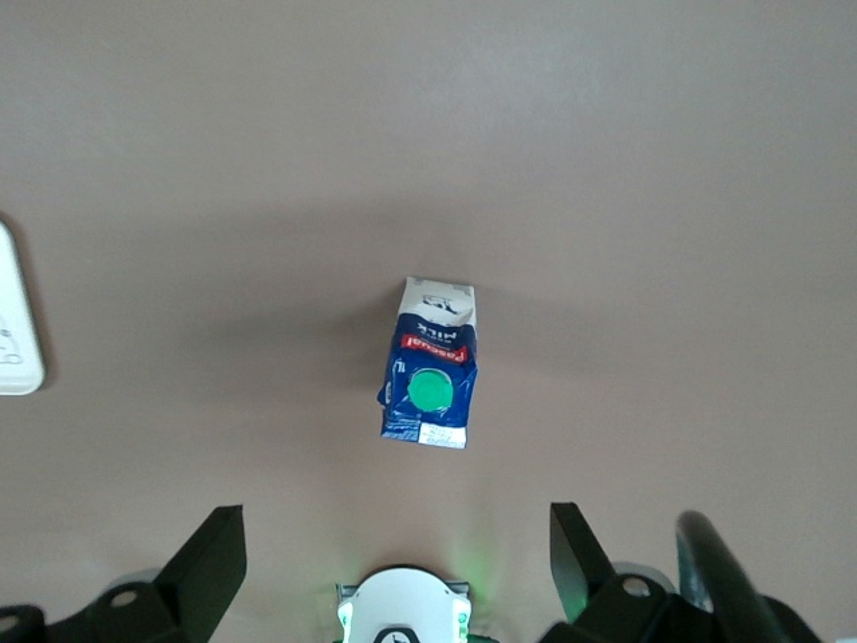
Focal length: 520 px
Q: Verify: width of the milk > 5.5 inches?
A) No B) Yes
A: A
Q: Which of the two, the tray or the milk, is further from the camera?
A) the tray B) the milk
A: A
